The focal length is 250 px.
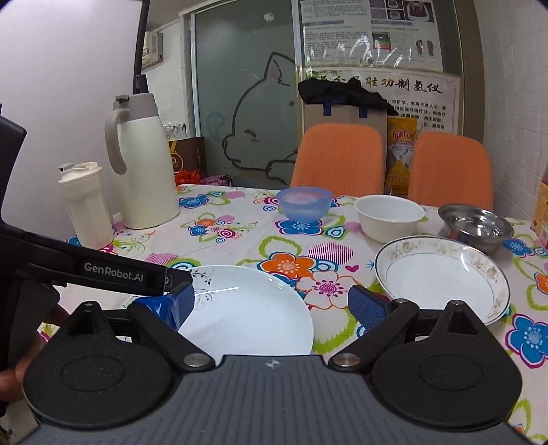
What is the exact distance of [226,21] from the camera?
132.0 centimetres

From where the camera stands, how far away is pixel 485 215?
0.339 m

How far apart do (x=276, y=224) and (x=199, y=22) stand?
1.833 meters

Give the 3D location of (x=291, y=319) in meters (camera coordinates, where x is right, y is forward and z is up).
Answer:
(0.014, 0.203, -0.080)

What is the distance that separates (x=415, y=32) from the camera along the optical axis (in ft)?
3.039

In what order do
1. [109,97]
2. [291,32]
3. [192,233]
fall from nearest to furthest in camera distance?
[192,233]
[109,97]
[291,32]

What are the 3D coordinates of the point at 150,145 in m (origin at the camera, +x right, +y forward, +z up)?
(-0.224, 0.412, 0.141)

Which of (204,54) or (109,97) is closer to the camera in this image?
(109,97)

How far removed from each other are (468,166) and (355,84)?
72.2 cm

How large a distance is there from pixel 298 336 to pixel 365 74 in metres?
1.418

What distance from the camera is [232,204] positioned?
55.1cm

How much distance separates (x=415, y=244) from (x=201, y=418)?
344 millimetres

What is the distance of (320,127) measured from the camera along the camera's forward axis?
97.6cm

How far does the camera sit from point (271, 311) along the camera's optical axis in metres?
0.234

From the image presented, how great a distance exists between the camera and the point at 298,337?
17.8 cm

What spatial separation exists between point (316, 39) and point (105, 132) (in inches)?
52.68

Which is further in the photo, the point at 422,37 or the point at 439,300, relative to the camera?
the point at 422,37

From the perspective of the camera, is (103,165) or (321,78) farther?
(321,78)

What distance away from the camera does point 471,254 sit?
0.267 m

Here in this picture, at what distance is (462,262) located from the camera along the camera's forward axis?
0.275 meters

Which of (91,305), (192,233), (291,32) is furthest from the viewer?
(291,32)

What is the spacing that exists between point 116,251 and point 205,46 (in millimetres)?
1716

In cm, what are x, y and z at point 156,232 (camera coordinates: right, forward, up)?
(-21.8, 43.9, -1.7)
